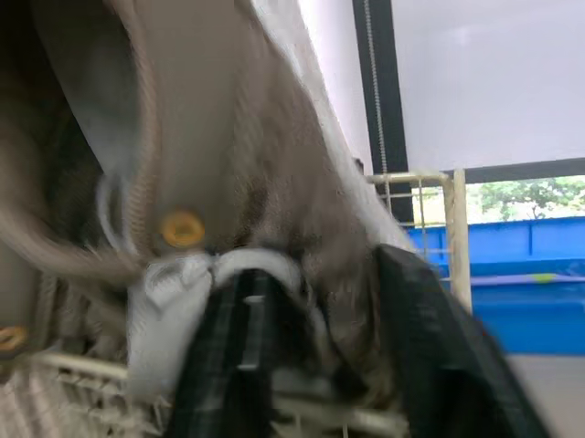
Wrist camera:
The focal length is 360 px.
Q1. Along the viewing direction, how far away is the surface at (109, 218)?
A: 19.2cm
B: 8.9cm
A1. B

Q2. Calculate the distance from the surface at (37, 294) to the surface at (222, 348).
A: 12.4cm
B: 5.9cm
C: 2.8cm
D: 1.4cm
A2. A

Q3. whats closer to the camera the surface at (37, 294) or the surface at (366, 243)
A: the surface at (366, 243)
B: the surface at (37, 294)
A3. A

